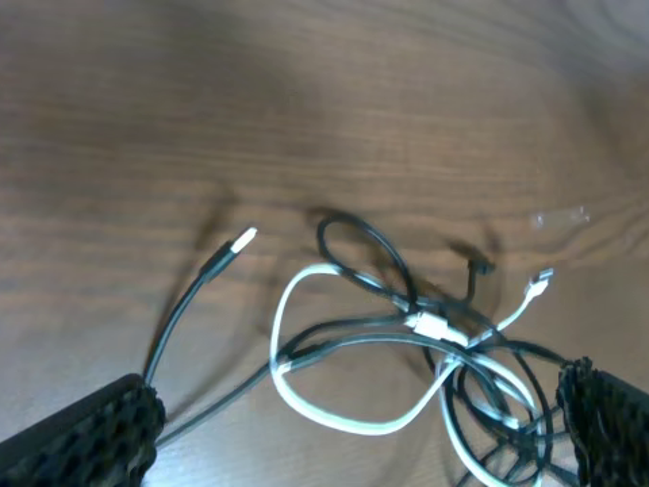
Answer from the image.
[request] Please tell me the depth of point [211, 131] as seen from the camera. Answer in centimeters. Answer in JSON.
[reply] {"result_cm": 26.4}
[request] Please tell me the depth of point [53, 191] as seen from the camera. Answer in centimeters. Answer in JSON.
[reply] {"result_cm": 22.9}
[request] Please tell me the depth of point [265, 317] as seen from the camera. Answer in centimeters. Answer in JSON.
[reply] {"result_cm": 26.5}
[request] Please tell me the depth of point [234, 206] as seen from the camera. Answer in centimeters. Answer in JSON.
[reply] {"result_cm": 26.5}
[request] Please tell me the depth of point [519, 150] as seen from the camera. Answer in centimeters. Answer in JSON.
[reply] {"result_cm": 37.3}
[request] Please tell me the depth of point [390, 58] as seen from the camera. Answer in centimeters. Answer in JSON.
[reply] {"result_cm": 32.5}
